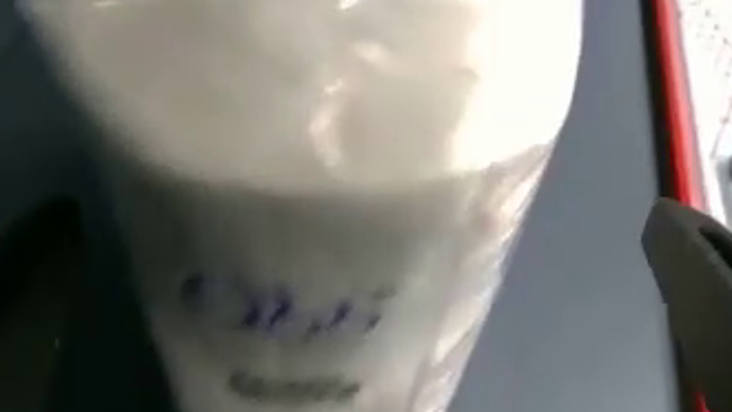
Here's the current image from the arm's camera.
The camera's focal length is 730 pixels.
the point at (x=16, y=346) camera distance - 94 mm
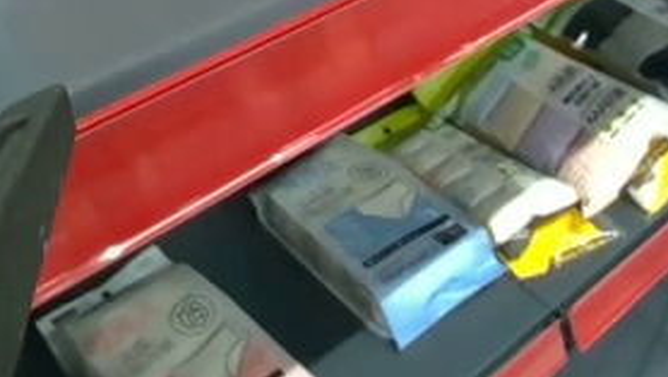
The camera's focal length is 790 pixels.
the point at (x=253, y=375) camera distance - 596 mm
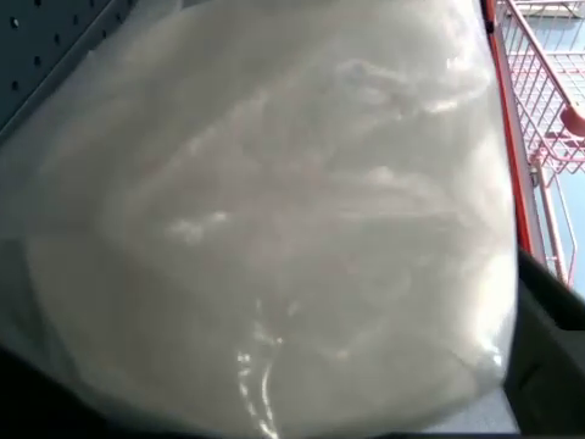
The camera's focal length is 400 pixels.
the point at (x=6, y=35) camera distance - 238 mm
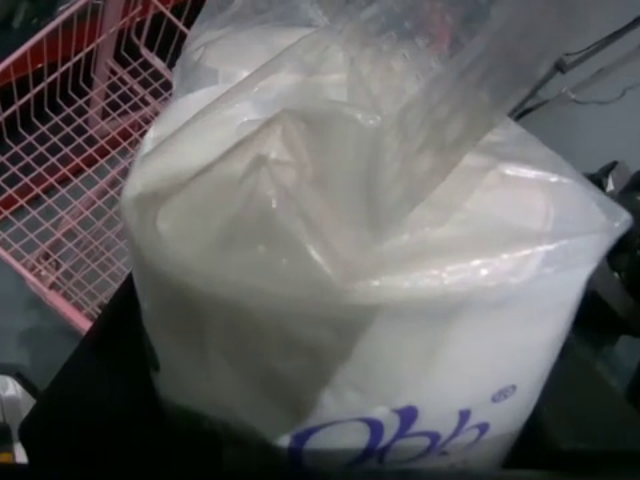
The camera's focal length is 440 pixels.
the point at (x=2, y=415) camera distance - 803 mm
